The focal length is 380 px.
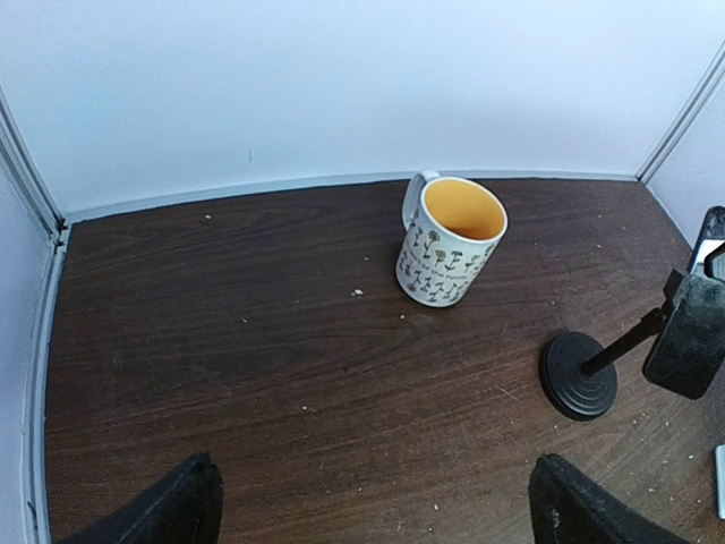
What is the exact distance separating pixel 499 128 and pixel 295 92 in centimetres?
32.3

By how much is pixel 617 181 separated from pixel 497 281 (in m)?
0.483

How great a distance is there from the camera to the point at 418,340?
1.306 feet

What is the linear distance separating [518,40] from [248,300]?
0.481m

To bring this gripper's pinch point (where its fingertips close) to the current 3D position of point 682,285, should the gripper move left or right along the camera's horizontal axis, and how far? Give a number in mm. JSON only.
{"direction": "right", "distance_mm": 227}

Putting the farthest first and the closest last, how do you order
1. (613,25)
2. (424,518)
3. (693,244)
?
1. (693,244)
2. (613,25)
3. (424,518)

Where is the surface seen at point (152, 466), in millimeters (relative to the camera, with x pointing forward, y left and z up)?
(277, 197, -164)

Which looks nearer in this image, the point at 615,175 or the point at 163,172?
the point at 163,172

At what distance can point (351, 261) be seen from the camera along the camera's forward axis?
0.443 metres

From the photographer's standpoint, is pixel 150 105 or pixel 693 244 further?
pixel 693 244

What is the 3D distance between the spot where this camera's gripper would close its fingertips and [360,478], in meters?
0.247

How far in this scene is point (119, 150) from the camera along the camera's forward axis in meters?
0.389

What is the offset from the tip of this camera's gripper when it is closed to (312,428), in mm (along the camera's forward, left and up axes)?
(235, 56, -79)

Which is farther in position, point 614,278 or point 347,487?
point 614,278

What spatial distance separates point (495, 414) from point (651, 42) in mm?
663

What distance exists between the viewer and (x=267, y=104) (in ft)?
1.372

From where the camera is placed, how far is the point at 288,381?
35.0cm

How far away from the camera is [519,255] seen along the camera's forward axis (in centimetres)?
49.8

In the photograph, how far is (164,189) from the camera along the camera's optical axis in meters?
0.462

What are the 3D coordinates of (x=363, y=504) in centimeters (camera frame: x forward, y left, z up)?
(29.5, 0.8, -19.3)

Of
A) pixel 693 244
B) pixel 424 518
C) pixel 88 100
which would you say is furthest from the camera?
pixel 693 244

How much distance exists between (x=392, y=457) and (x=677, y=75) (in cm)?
85.1

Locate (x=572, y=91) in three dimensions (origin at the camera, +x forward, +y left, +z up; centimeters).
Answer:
(51.3, -32.8, 31.5)

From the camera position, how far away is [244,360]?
0.352m

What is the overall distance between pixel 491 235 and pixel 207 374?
12.17 inches

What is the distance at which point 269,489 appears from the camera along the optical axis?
0.951 feet

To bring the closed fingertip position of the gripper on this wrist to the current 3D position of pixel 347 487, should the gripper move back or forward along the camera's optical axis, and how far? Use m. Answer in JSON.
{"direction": "forward", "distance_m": 0.209}
